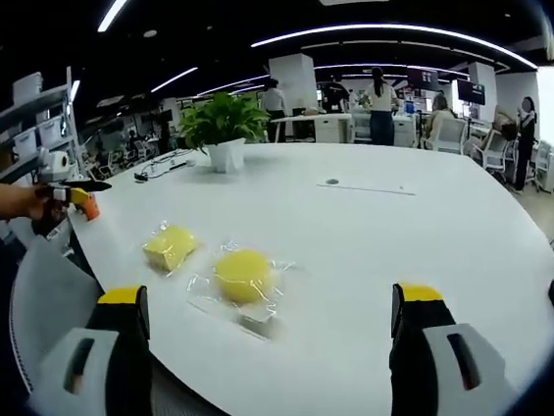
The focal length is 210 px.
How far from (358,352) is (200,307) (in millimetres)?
216

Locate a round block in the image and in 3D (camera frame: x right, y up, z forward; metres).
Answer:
[243,275], at (-0.044, -0.090, 0.265)

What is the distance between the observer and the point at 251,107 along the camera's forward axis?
75.7 centimetres

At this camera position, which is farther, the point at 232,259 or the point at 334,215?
the point at 334,215

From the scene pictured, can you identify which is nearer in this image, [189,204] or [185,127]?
[189,204]

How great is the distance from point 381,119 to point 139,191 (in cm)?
269.5

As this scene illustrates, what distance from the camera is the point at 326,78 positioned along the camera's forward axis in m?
5.251

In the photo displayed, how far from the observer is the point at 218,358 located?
18.6 centimetres

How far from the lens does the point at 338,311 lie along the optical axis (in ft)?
0.765

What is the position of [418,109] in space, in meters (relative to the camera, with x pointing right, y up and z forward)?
(2.293, 1.540, 2.468)

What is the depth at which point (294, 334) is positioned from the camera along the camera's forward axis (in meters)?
0.213

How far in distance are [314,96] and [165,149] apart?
4.316m

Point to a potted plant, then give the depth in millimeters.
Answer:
(222, 128), 724 millimeters

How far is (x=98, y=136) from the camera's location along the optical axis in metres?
4.089

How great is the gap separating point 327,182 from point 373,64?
5963mm

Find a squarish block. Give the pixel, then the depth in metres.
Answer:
[170,247], 0.334 metres

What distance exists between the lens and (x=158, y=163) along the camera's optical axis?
1350mm

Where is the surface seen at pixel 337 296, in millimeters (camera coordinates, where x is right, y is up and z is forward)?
(83, -121, 255)

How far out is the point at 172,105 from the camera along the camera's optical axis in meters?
5.304
